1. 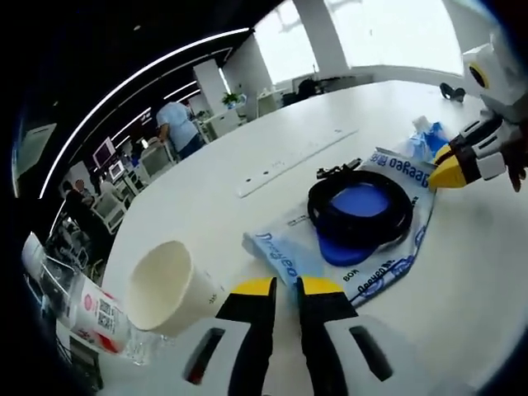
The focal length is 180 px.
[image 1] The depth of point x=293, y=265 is 5 inches.
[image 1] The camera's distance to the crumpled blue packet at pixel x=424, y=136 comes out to 6 inches.
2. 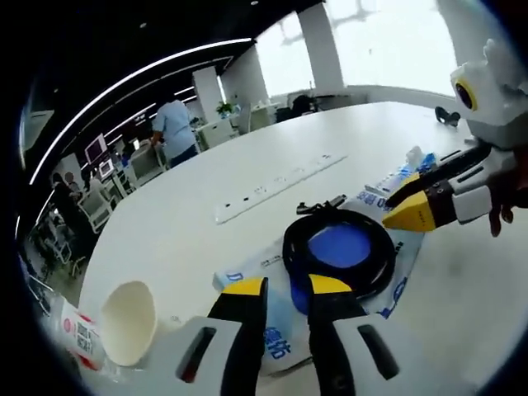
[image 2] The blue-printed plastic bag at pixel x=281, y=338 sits 4 inches from the camera.
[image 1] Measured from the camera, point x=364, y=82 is 67 inches away.
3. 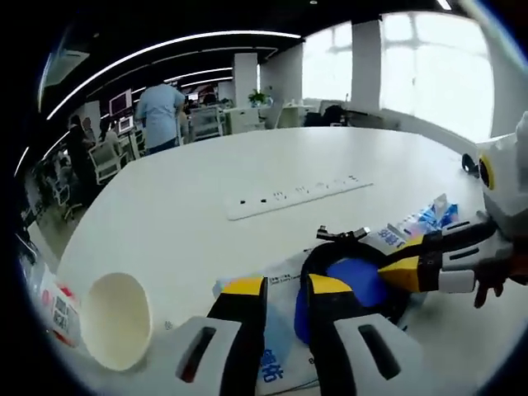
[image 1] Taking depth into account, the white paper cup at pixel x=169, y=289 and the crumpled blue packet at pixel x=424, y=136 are 13 inches apart.
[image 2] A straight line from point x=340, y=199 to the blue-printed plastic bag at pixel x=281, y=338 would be 6 inches long.
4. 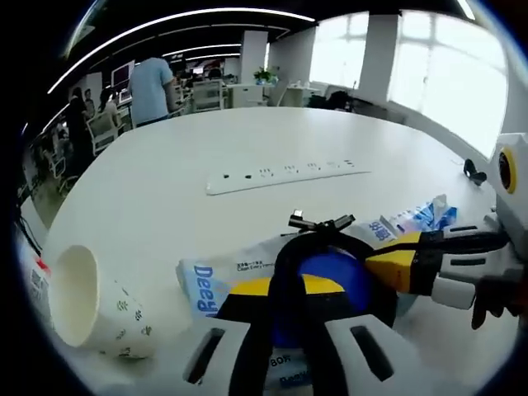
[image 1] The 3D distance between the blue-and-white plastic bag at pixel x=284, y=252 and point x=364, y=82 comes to 99 inches.
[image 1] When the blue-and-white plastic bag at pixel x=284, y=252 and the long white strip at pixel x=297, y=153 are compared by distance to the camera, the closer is the blue-and-white plastic bag.
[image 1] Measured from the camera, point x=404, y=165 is 7 inches away.
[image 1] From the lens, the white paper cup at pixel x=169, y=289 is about 4 inches away.
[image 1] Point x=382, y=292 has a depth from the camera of 4 inches.
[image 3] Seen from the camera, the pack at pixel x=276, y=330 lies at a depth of 4 inches.
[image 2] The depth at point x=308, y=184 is 11 inches.
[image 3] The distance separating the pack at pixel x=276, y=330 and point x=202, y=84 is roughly 250 inches.
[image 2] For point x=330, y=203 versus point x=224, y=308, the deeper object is point x=330, y=203.
